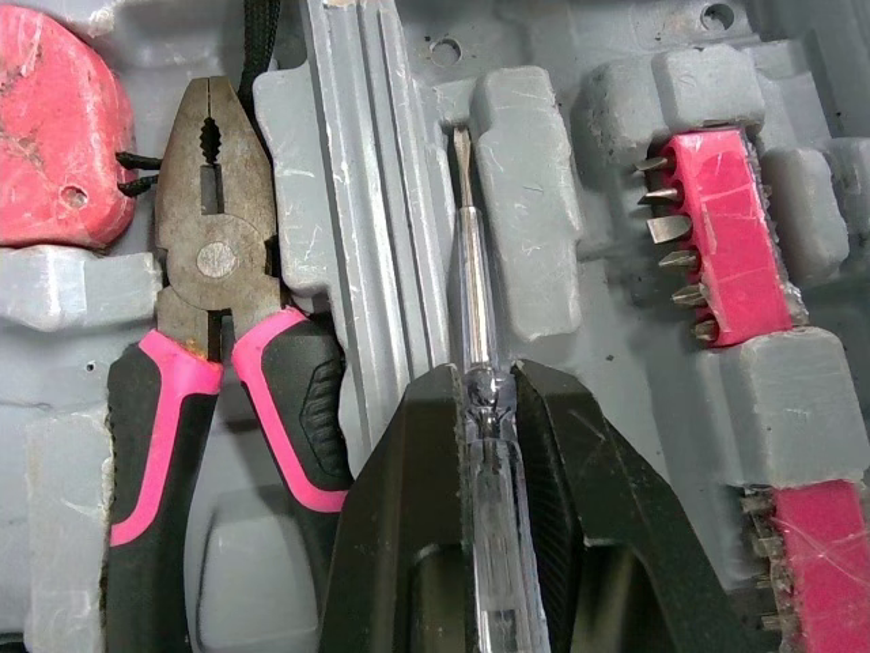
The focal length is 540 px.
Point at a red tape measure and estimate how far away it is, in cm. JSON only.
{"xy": [55, 123], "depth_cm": 11.8}
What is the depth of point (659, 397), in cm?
11.7
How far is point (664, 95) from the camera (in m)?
0.12
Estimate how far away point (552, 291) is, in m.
0.11
